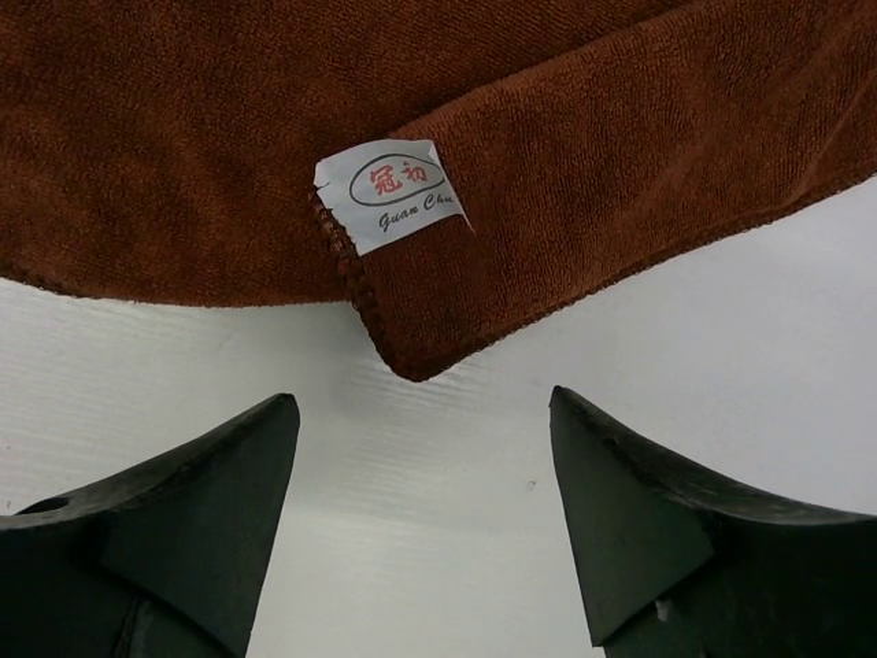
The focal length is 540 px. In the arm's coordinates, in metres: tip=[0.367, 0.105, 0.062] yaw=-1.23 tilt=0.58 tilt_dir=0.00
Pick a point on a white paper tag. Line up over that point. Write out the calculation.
White paper tag: at (385, 188)
Going straight down, the gripper lands at: (412, 379)
Offset right in the picture: about -0.006 m
Offset up in the picture: about 0.056 m
Picture right, in the arm's axes = (cos(yaw), sin(yaw)) = (cos(-1.23), sin(-1.23)) = (0.334, -0.942)
Picture up, in the arm's axes = (-sin(yaw), cos(yaw)) = (0.942, 0.334)
Move = offset right * picture right + offset up * picture up = -0.006 * (0.334, -0.942) + 0.056 * (0.942, 0.334) = (0.051, 0.024) m
New position = tip + move = (0.367, 0.105) + (0.051, 0.024) = (0.418, 0.129) m
Length of the move = sqrt(0.051^2 + 0.024^2) = 0.056 m
Lined up before the move (within 0.02 m)? 0.056 >= 0.02, so no
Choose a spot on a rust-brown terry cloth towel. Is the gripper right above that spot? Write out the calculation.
Rust-brown terry cloth towel: at (613, 136)
Going straight down, the gripper lands at: (412, 379)
Offset right in the picture: about 0.060 m
Offset up in the picture: about 0.070 m
Picture right, in the arm's axes = (cos(yaw), sin(yaw)) = (cos(-1.23), sin(-1.23)) = (0.334, -0.942)
Picture up, in the arm's axes = (-sin(yaw), cos(yaw)) = (0.942, 0.334)
Move = offset right * picture right + offset up * picture up = 0.060 * (0.334, -0.942) + 0.070 * (0.942, 0.334) = (0.086, -0.033) m
New position = tip + move = (0.367, 0.105) + (0.086, -0.033) = (0.453, 0.072) m
Length of the move = sqrt(0.086^2 + (-0.033)^2) = 0.092 m
Lined up (within 0.02 m)? 0.092 >= 0.02, so no
